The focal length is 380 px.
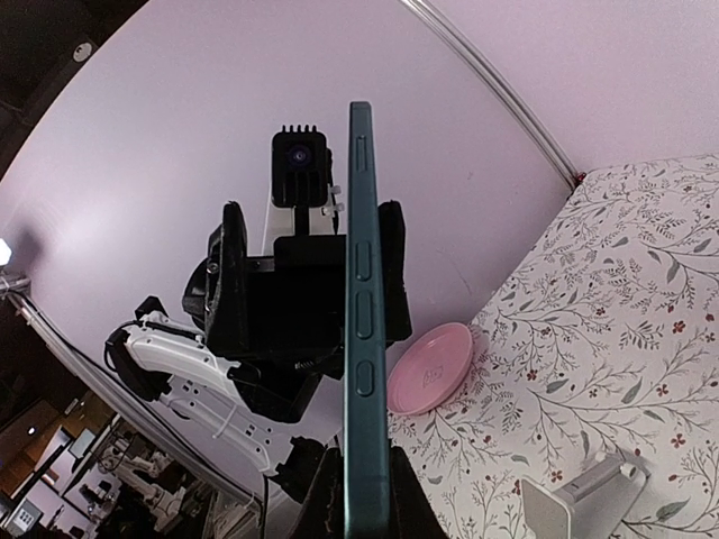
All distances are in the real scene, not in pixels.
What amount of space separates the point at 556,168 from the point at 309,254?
769 millimetres

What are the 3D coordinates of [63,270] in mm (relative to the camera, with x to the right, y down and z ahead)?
(-607, 6, 620)

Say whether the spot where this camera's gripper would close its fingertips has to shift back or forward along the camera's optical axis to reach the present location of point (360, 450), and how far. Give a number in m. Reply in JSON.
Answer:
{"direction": "back", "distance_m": 0.029}

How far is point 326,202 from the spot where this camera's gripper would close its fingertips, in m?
0.18

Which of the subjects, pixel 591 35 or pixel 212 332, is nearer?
pixel 212 332

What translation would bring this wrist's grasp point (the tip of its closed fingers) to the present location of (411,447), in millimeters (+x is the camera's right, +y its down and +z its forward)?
(78, 227, 452)

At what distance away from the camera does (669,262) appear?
38.3 cm

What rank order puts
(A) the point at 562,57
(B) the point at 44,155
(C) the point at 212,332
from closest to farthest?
(C) the point at 212,332
(A) the point at 562,57
(B) the point at 44,155

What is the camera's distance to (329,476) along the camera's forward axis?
3.00 inches

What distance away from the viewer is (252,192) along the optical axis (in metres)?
0.68

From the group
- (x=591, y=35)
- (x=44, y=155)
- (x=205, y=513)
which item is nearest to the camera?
(x=591, y=35)

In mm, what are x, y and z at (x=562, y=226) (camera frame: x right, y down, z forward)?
(389, -78, 667)

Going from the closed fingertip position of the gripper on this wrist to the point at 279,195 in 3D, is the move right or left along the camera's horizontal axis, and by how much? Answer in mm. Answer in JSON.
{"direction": "left", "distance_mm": 52}

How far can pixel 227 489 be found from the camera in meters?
0.71

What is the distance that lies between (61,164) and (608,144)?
109.4 centimetres

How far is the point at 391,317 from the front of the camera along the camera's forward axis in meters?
0.18

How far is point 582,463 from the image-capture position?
12.11 inches

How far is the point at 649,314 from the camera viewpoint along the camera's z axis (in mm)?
363

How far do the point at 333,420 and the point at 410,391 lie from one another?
0.660ft

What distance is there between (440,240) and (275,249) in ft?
1.89

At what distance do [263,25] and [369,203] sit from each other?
2.413ft

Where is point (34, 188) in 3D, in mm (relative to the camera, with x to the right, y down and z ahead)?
(-681, -165, 586)

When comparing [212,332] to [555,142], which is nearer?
[212,332]

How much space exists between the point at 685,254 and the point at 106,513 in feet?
13.44

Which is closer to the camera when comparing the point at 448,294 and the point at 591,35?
the point at 591,35

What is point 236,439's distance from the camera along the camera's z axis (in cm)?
47.2

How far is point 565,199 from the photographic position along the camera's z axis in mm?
793
